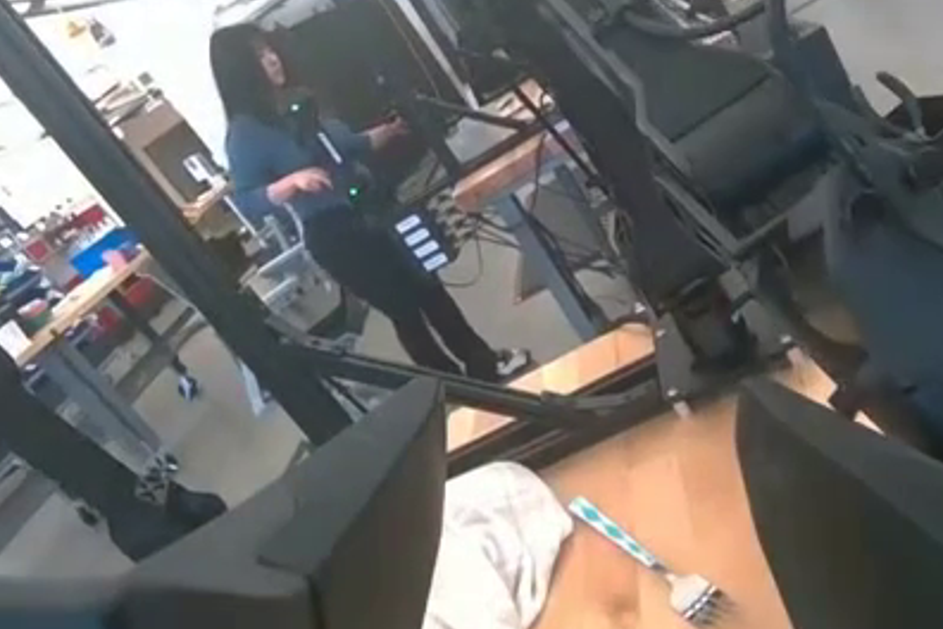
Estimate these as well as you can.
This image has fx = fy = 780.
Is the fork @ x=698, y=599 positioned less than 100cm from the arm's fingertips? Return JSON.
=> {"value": true}
